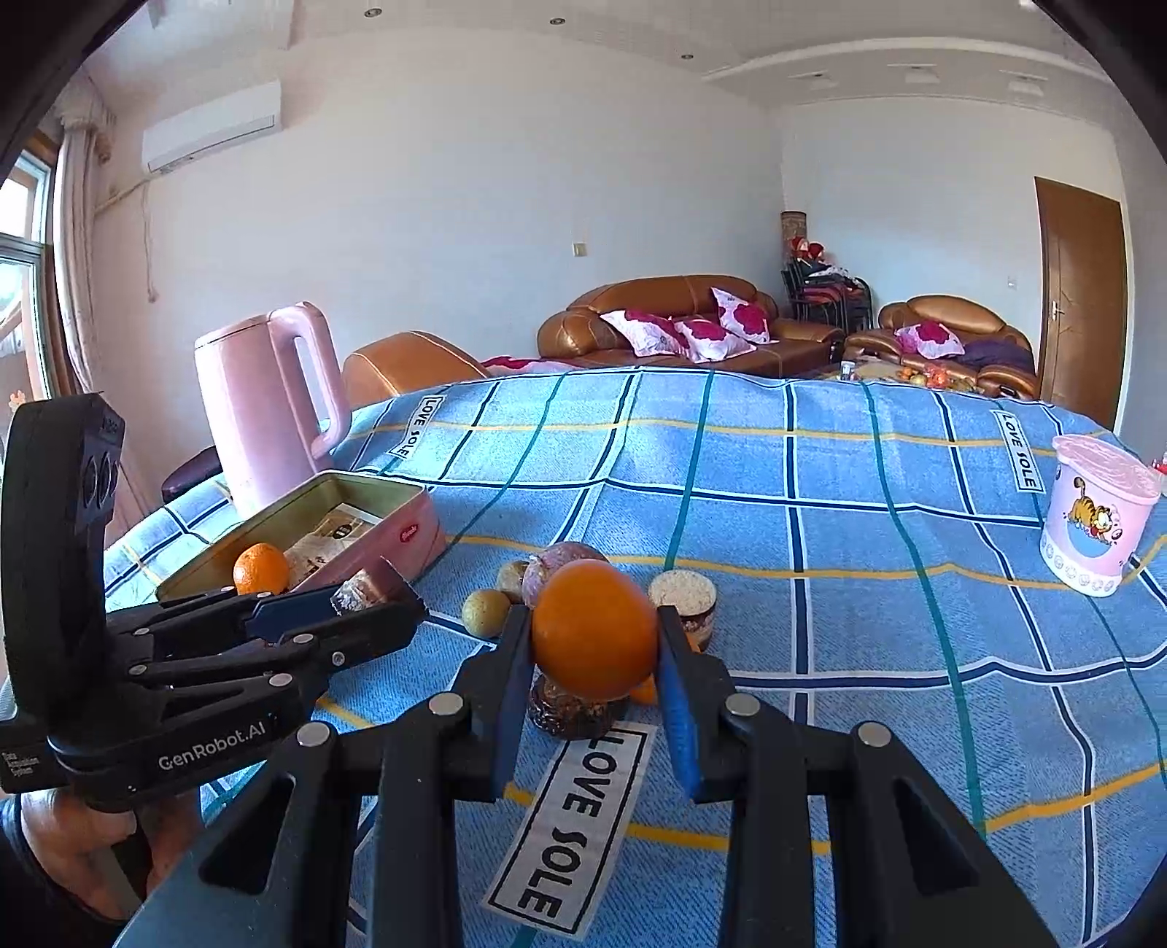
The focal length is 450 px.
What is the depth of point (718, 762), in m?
0.064
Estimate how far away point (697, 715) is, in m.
0.074
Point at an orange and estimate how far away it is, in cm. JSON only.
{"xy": [593, 623], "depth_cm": 10.3}
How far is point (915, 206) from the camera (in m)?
2.418
